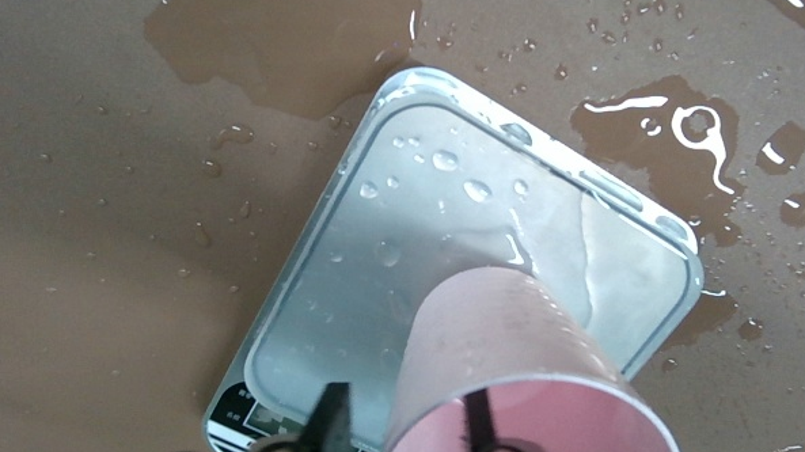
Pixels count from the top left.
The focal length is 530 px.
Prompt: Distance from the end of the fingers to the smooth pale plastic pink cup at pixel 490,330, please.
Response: 2 in

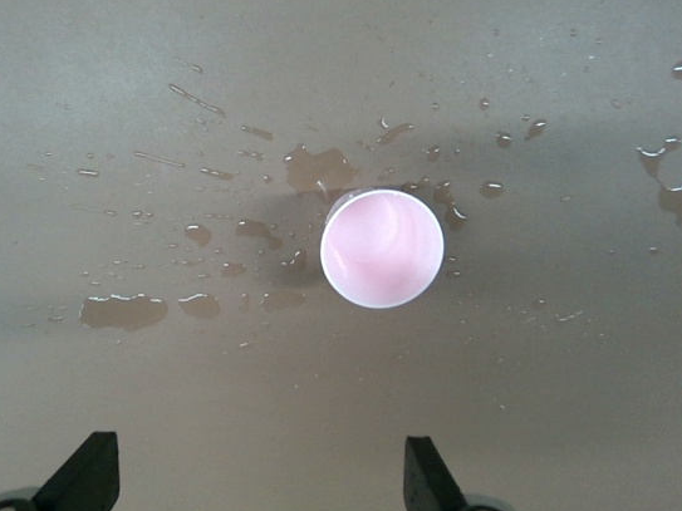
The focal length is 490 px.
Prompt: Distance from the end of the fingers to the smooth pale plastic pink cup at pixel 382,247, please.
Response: 10 in

